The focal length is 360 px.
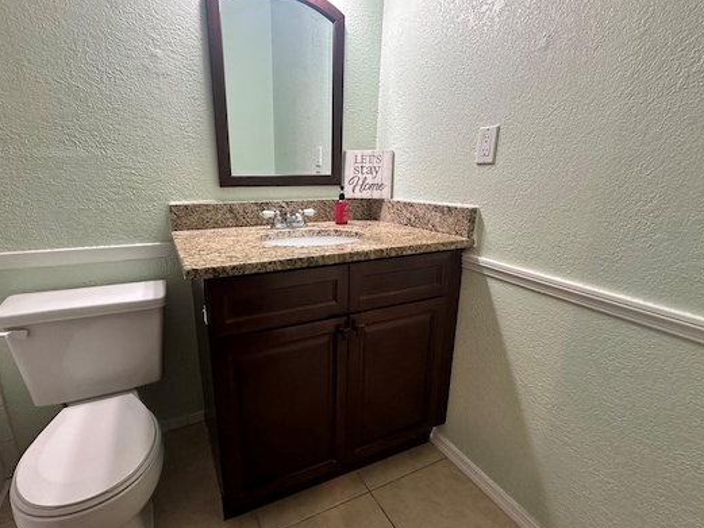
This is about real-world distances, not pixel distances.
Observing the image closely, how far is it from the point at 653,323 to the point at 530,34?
806 mm

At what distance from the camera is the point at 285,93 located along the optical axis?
1506 mm

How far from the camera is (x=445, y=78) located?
1321 millimetres

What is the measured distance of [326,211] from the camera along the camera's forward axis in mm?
1644

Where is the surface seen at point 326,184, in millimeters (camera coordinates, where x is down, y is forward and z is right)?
(-356, 1628, -124)

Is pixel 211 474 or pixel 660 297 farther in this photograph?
pixel 211 474

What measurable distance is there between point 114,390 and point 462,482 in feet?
4.26

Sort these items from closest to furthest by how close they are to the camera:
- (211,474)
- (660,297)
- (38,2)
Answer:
1. (660,297)
2. (38,2)
3. (211,474)

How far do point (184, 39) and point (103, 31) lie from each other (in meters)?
0.25

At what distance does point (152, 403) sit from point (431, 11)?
1883 millimetres

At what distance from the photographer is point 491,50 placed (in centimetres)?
117

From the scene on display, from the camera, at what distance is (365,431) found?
128 centimetres

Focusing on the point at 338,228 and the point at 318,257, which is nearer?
the point at 318,257

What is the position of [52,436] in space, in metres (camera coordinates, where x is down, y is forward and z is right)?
(0.48, 0.93, -0.84)

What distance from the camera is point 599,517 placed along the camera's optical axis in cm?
101

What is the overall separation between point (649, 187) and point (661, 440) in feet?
1.90

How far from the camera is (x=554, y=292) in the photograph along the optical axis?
1.06 metres

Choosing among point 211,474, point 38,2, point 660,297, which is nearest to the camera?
point 660,297

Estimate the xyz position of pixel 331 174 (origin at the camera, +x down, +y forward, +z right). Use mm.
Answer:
(-398, 1630, -100)

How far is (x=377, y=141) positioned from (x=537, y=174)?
2.62 ft

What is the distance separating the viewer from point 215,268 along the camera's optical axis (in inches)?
34.0

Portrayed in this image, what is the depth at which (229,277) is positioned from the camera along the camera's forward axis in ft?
2.99

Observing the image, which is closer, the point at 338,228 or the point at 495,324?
the point at 495,324
